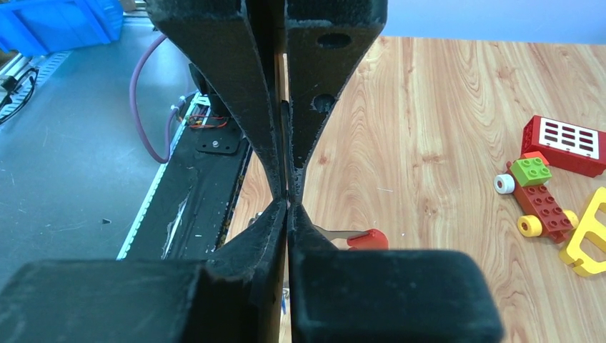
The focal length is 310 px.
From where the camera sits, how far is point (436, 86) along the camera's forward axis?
56.3 cm

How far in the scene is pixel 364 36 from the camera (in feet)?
0.22

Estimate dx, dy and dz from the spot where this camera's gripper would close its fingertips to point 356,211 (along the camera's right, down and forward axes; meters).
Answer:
(0.085, 0.041, 0.283)

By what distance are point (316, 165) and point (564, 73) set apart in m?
0.51

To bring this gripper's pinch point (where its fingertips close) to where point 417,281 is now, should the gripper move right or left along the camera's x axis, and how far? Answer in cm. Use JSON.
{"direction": "right", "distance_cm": 1.8}

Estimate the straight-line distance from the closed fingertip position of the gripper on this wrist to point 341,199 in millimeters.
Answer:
304

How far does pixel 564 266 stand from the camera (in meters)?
0.38

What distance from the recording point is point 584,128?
451 mm

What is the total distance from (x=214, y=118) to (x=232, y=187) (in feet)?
0.48

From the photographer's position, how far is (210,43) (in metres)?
0.07

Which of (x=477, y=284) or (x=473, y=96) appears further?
(x=473, y=96)

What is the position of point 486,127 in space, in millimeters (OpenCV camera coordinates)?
(308, -70, 504)

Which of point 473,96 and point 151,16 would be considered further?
point 473,96

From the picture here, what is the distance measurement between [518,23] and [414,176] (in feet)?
1.53

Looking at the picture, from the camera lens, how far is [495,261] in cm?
38.3

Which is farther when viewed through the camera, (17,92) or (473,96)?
(17,92)

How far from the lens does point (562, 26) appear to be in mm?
634

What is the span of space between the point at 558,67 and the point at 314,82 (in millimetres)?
708

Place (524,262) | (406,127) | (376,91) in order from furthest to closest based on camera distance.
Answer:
(376,91), (406,127), (524,262)

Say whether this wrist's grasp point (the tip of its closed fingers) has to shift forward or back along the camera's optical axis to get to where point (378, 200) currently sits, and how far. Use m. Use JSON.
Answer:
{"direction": "forward", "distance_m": 0.291}

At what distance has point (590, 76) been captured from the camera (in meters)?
0.56

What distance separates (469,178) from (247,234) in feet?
1.46

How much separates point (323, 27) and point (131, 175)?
50.4 cm

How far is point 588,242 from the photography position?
388mm

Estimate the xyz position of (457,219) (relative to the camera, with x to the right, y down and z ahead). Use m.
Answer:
(0.216, 0.068, 0.418)

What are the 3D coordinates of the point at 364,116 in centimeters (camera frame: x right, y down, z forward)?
(11.1, -9.2, 53.1)

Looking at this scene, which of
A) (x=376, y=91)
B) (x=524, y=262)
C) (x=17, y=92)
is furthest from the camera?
(x=17, y=92)
